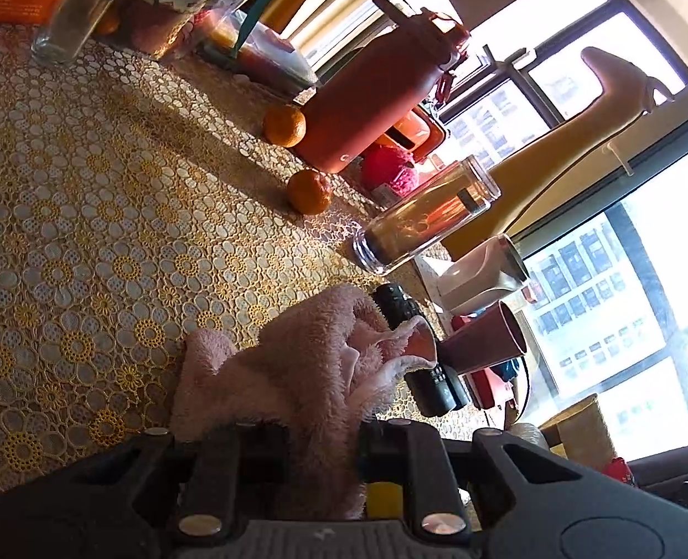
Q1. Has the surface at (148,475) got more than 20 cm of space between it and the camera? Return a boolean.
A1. False

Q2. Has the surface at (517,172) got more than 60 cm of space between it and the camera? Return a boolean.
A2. True

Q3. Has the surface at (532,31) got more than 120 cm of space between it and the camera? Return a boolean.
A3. True

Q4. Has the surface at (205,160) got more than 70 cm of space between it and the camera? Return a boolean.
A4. False

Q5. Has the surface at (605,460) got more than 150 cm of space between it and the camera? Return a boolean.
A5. False

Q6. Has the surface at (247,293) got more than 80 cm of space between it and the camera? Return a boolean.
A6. False

